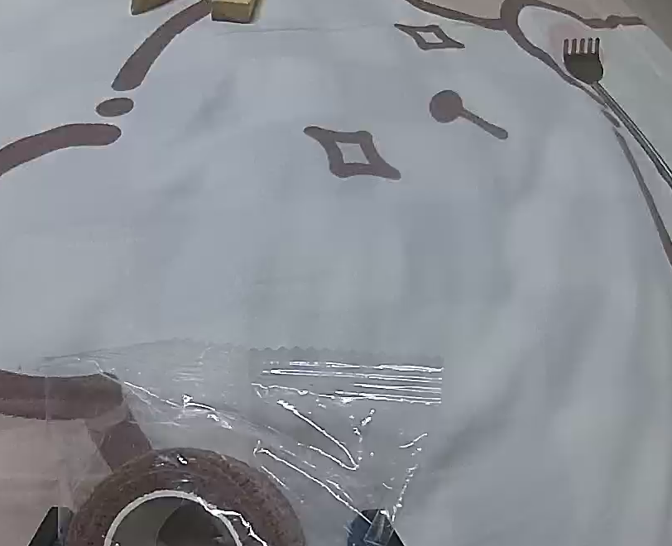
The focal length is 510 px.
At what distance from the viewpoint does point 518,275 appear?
6.34 inches

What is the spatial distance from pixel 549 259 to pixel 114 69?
0.579 feet

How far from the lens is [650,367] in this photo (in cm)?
15.4

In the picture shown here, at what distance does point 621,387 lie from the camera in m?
0.147

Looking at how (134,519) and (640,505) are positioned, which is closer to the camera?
(134,519)

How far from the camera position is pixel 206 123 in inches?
6.73

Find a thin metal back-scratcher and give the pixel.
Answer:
(652, 142)

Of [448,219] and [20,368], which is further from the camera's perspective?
[448,219]

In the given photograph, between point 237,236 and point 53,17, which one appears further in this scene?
point 53,17

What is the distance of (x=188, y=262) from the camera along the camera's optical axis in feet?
0.456

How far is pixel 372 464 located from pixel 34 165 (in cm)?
14.2

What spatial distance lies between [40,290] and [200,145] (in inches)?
2.82

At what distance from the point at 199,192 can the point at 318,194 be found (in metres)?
0.037

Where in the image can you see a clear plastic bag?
[296,415]

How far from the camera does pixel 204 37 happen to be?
0.202 meters

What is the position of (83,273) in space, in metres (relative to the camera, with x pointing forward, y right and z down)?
(0.131, -0.070, -0.002)

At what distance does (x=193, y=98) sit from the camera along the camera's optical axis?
0.583 ft

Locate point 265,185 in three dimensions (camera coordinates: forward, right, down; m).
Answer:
(0.159, -0.021, -0.028)

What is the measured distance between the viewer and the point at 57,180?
148 mm
